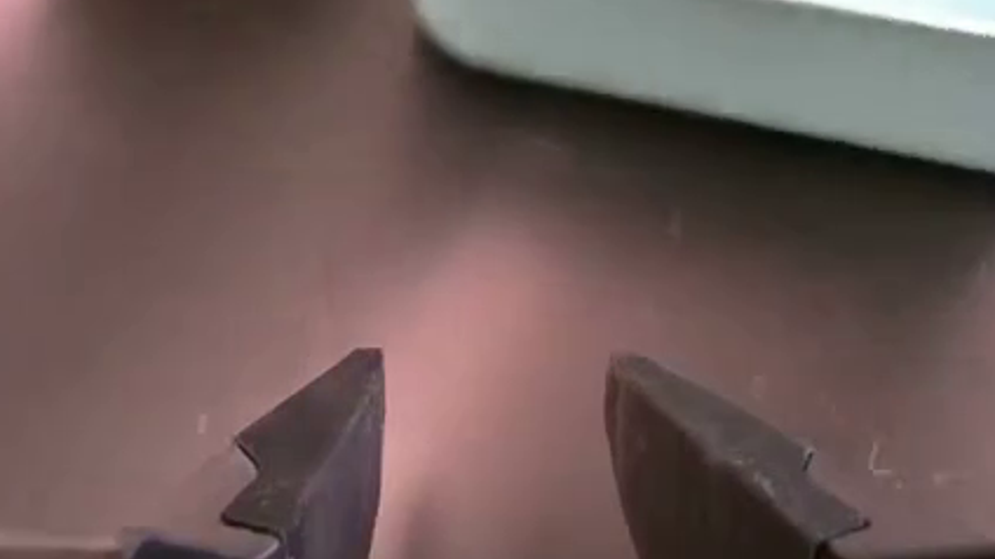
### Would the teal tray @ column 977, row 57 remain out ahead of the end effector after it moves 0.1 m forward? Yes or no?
No

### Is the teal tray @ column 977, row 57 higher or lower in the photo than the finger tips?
In the photo, the teal tray @ column 977, row 57 appears higher than the finger tips.

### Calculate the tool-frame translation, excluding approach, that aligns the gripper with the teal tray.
Move the gripper 0.097 m right and 0.043 m up.

